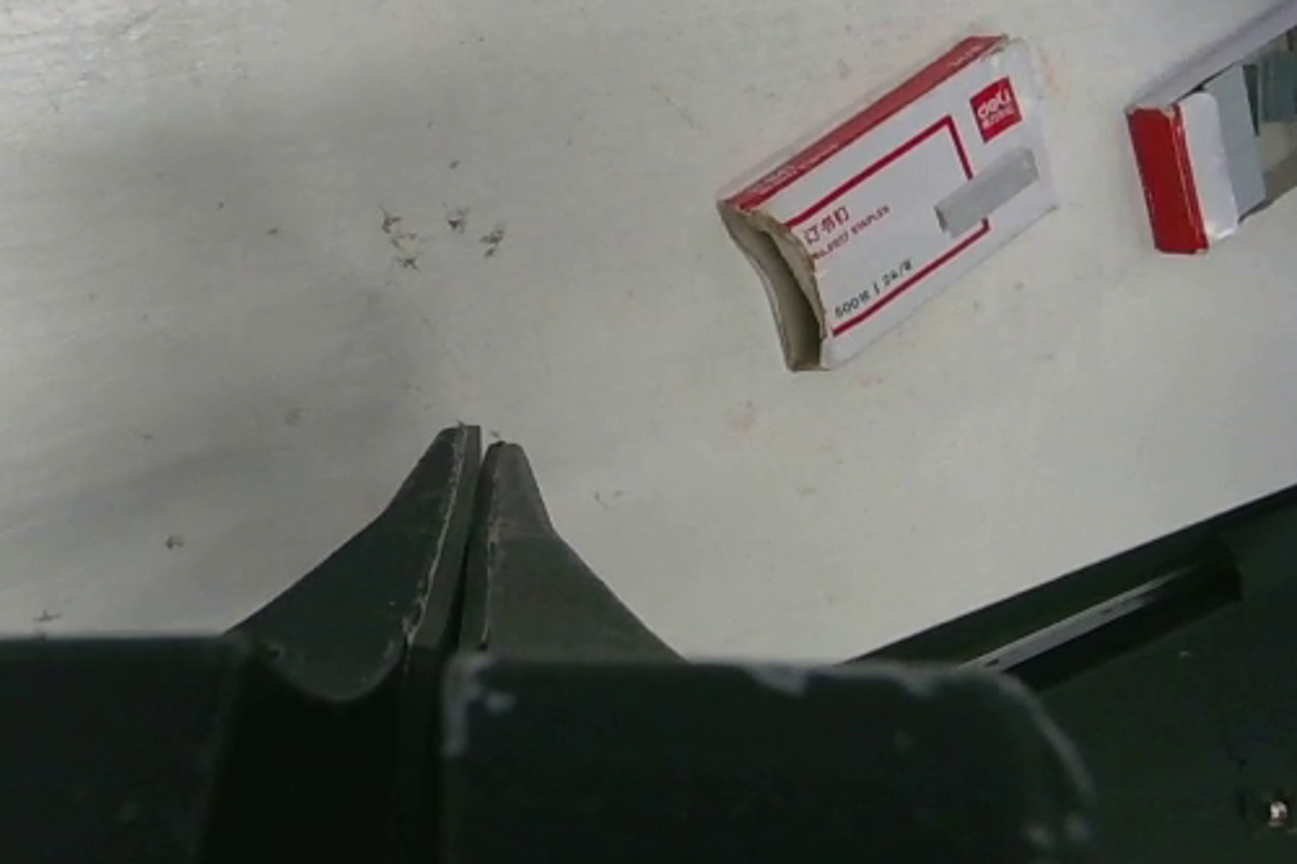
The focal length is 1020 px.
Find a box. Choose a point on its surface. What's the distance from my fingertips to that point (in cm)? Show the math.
Where the fingertips would meet: at (481, 461), depth ~ 14.9 cm
Box: at (880, 208), depth ~ 19.6 cm
Ahead = object depth - fingertip depth = 19.6 - 14.9 = 4.7 cm
Right of the fingertips ~ 7.5 cm
Down from the fingertips ~ -4.3 cm
Distance = sqrt(ahead**2 + right**2 + down**2) = sqrt(4.7**2 + 7.5**2 + (-4.3)**2) = 9.8 cm
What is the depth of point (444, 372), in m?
0.183
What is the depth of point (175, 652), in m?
0.035
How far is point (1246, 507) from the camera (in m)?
0.281
